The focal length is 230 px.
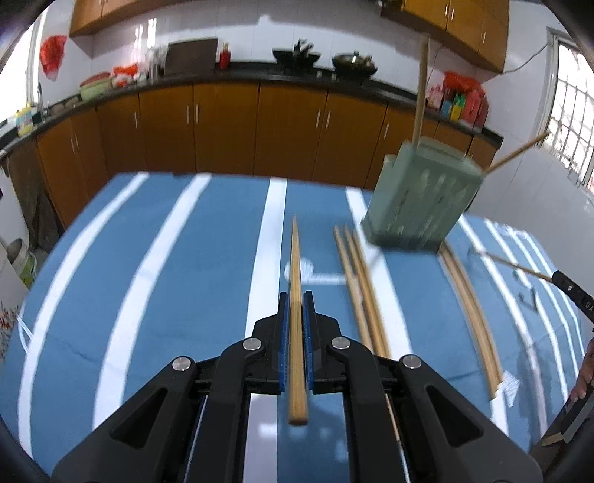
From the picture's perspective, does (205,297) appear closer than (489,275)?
Yes

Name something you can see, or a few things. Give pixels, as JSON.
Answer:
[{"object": "red bag", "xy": [52, 55]}]

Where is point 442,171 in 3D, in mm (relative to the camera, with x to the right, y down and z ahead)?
(164, -78, 211)

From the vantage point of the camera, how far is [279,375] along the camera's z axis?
6.3 centimetres

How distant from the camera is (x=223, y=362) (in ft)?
0.213

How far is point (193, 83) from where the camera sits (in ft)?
3.133

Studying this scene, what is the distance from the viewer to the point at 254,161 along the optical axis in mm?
1345

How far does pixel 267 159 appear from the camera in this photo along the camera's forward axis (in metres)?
1.347

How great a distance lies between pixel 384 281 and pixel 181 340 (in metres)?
0.224

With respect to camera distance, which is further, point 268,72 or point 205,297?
point 268,72

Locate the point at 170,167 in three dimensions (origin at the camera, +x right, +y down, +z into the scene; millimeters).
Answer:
(-832, -485, 1297)

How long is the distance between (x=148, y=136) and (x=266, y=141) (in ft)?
2.530

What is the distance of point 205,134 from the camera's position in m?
1.182

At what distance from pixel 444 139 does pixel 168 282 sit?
175.6 centimetres

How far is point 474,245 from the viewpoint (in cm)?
34.4

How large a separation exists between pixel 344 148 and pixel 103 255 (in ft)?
4.501

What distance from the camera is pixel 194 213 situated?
0.959 ft

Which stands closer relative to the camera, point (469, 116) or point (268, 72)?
point (268, 72)
